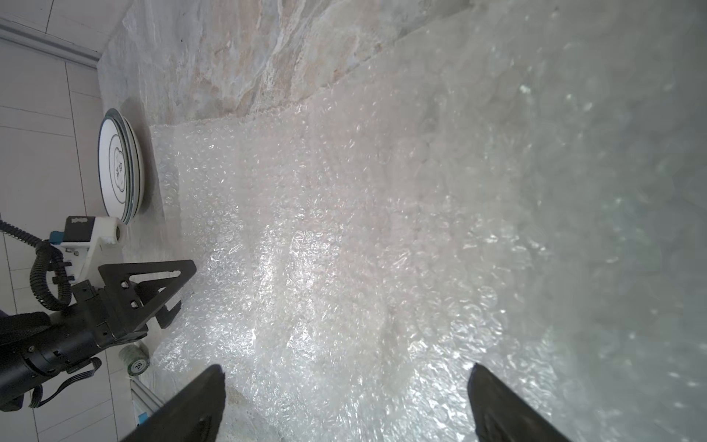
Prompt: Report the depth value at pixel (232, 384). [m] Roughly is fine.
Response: Somewhere near 0.35 metres.

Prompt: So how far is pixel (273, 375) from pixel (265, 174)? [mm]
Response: Around 216 millimetres.

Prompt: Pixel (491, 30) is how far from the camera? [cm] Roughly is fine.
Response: I'd say 14 centimetres.

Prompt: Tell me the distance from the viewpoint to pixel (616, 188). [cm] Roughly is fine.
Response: Roughly 12 centimetres from the viewpoint.

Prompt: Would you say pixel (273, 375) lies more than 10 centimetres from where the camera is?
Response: yep

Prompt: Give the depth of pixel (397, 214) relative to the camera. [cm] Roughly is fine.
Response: It's about 18 centimetres away.

